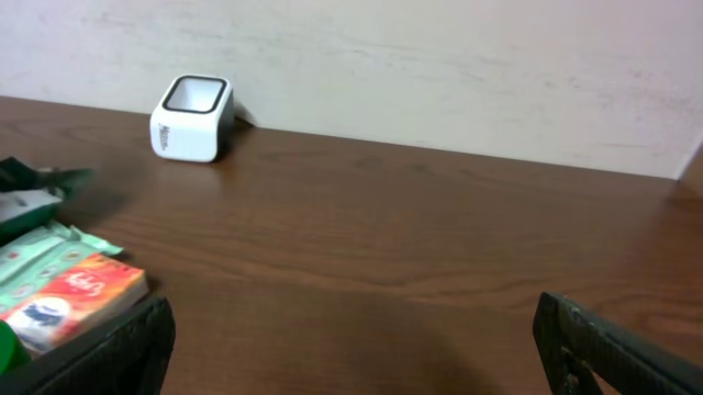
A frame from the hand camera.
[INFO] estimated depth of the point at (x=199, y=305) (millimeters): 289
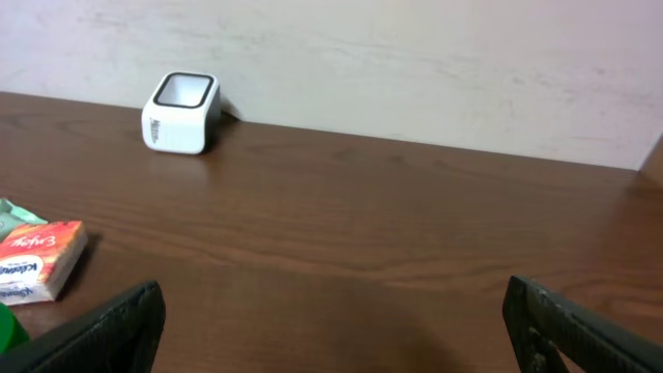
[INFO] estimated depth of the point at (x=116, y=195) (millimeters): 391
